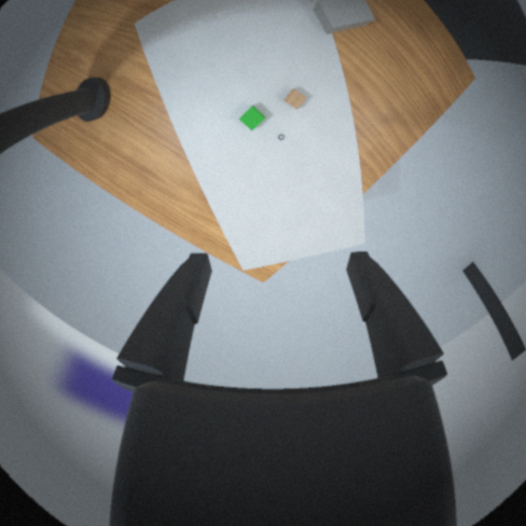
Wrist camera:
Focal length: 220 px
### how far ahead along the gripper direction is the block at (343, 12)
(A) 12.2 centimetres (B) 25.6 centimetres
B

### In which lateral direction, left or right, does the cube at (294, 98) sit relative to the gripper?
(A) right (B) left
A

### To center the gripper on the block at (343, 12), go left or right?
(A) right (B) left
A

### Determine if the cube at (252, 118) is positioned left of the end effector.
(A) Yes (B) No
A

